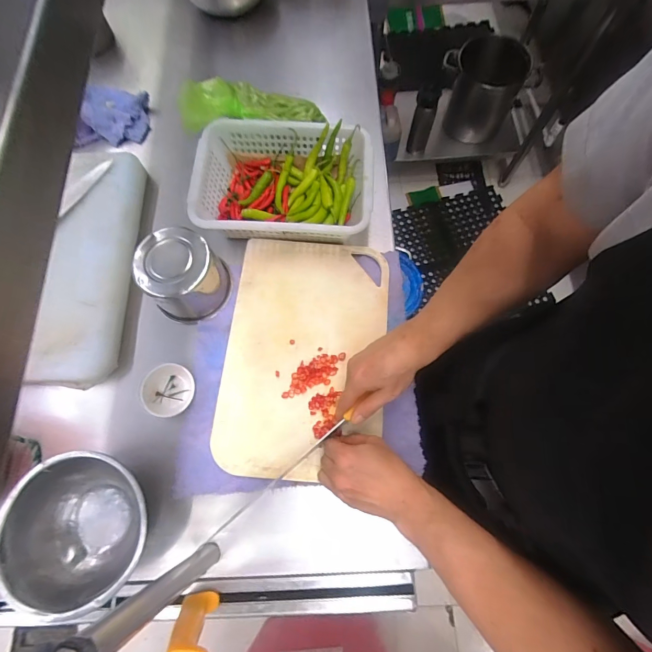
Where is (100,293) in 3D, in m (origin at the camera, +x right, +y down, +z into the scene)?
(-0.328, -0.047, 0.533)

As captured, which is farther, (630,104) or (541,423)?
(541,423)

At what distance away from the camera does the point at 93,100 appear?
62.7 cm

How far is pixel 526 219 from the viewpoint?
1.098 ft

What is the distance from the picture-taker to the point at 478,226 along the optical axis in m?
1.544

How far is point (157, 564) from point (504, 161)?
166.4 centimetres

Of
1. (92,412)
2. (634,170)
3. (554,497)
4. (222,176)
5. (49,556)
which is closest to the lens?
(634,170)

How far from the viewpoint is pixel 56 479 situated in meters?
0.445

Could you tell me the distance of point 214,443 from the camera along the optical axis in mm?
495

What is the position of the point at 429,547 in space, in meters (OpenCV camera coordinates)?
(0.101, 0.216, 0.358)

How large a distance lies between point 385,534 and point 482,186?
155.8 centimetres

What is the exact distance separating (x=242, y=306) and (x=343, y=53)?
0.594 metres

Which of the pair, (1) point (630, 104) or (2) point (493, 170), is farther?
(2) point (493, 170)

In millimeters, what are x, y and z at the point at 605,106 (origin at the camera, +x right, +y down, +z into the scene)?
(197, -155, 258)

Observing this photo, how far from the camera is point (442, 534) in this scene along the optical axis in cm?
35.0

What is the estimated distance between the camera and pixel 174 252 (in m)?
0.492

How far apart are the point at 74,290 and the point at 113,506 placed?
0.309 meters

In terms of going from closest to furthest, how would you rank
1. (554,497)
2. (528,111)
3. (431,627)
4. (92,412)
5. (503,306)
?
(554,497) < (503,306) < (92,412) < (431,627) < (528,111)

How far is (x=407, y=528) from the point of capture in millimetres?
384

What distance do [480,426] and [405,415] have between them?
171 millimetres

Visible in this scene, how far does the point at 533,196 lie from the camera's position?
1.081ft

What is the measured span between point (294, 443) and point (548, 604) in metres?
0.308
